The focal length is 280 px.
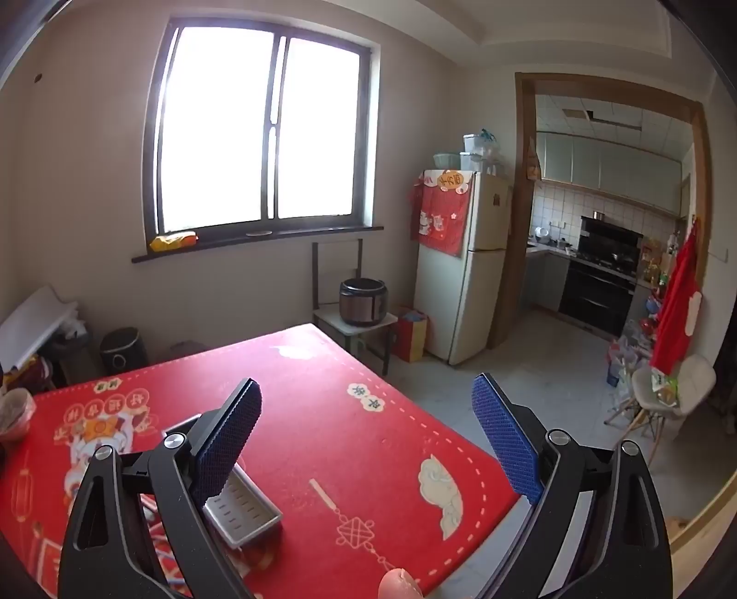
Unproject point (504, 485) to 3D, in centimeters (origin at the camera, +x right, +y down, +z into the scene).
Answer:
(25.1, 31.9, 38.7)

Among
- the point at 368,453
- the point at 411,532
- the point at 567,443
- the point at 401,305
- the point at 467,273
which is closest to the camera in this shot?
the point at 567,443

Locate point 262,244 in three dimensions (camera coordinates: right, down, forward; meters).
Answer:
(-0.544, -0.334, 1.452)

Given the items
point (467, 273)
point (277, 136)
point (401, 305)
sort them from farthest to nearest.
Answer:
point (401, 305) → point (467, 273) → point (277, 136)

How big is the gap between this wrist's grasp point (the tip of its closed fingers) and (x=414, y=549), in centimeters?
36.4

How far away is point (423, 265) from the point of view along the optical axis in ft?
6.616

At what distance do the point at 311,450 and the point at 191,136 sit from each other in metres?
1.540

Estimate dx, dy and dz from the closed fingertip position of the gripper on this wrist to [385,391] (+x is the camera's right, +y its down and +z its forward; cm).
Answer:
(5.2, 16.4, 51.9)

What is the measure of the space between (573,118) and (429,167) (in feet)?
6.132

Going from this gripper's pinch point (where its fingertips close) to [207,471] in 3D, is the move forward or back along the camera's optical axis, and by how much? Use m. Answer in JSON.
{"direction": "back", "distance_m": 0.061}

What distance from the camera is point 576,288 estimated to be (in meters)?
2.660

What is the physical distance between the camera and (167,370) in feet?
2.103

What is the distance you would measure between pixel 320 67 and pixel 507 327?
8.339ft

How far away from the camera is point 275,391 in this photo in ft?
2.043

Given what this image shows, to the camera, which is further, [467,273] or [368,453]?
[467,273]

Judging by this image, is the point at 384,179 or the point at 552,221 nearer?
the point at 384,179

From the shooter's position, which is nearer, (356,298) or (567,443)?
(567,443)

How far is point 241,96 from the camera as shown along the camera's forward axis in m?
1.159

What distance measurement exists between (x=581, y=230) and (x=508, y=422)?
3954 mm

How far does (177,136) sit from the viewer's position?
104.3 centimetres

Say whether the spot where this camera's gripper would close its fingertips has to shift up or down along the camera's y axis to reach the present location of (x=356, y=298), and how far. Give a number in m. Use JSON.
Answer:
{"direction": "up", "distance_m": 0.076}

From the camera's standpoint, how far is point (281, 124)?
137.8 centimetres

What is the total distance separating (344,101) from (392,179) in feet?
2.184

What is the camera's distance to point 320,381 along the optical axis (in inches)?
26.39

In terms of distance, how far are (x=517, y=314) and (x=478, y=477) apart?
9.829 feet

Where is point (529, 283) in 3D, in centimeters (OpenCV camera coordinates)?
(195.6, -26.7, 294.6)

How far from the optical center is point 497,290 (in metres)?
2.025
